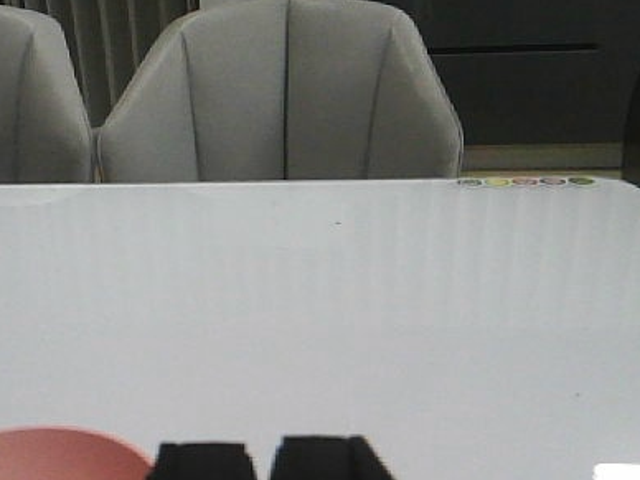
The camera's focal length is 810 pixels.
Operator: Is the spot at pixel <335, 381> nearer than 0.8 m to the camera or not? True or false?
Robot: true
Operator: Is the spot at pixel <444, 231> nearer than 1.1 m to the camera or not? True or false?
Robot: true
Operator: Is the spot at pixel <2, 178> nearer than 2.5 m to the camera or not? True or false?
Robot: true
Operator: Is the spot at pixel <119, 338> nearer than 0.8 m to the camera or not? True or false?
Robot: true
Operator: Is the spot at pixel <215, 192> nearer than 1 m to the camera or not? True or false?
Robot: true
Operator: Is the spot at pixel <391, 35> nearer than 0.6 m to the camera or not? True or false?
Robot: false
